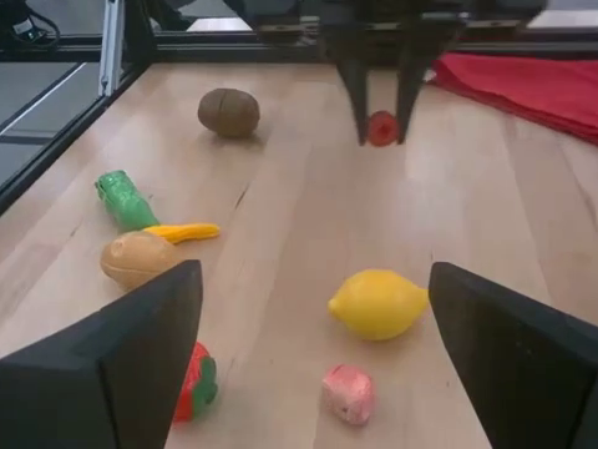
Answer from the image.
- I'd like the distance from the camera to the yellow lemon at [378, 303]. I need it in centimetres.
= 23.8
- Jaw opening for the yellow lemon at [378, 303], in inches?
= 1.7
